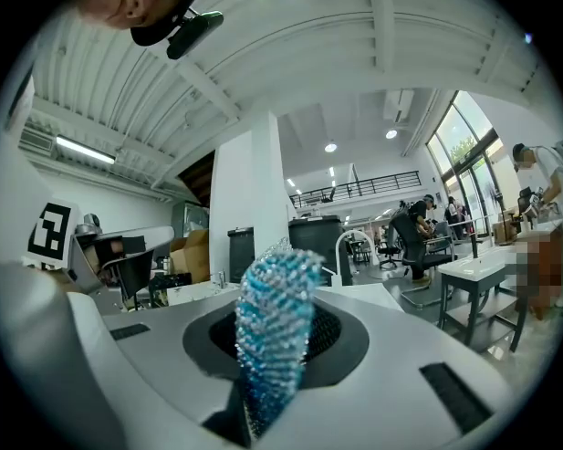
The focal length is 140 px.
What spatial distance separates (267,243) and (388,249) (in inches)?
134.78

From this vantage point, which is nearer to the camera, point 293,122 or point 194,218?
point 194,218

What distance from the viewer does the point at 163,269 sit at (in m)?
1.541

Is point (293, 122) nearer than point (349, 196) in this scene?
Yes

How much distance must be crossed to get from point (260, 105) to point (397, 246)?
154.71 inches

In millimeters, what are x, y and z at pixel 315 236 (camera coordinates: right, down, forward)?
(304, 108, 1220)

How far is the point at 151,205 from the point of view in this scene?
9.533ft

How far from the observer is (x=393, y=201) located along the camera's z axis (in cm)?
448.4

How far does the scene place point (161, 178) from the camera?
2323mm

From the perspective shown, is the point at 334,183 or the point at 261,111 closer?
the point at 261,111

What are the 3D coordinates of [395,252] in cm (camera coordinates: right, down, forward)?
(278.5, 68.4, 278.9)

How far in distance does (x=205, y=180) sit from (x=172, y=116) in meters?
1.398

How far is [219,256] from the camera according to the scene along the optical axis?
63.33 inches

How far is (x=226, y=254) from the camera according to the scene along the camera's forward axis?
1.688 metres

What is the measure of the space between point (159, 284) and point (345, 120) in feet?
16.577

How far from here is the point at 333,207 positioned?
5447 mm

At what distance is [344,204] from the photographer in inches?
208.95

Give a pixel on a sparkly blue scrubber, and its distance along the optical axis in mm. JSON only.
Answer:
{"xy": [275, 308], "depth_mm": 64}
